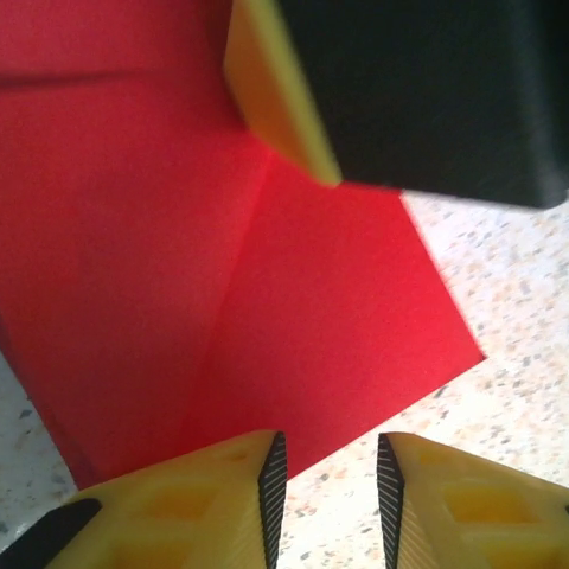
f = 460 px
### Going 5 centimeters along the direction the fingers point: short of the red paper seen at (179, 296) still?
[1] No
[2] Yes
[1] No

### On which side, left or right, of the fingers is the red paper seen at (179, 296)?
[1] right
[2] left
[2] left

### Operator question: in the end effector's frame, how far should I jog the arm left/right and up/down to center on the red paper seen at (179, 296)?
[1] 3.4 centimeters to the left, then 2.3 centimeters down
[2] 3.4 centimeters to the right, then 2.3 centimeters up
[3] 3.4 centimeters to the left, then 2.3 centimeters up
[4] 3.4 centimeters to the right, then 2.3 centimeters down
[3] 3.4 centimeters to the left, then 2.3 centimeters up

